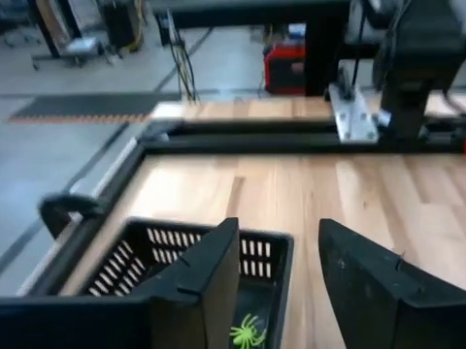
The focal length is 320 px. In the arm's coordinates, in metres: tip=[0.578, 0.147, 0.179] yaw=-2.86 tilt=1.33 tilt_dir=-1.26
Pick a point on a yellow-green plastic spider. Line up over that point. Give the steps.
Yellow-green plastic spider: pixel (245, 333)
Spot straight below the gripper: below the image
Offset right in the image ≈ -0.032 m
Offset up in the image ≈ 0.054 m
Image right, in the arm's axes = (cos(yaw), sin(yaw)) = (cos(-2.86), sin(-2.86)) = (-0.961, -0.278)
Image up, in the arm's axes = (-sin(yaw), cos(yaw)) = (0.278, -0.961)
Move = offset right × image right + offset up × image up = -0.032 × (-0.961, -0.278) + 0.054 × (0.278, -0.961) = (0.046, -0.043) m
Goal = tip + move = (0.578, 0.147) + (0.046, -0.043) = (0.624, 0.104) m
Distance to move = √(0.046² + (-0.043)²) = 0.063 m
Lined up before the move (within 0.02 m)? 0.063 ≥ 0.02, so no
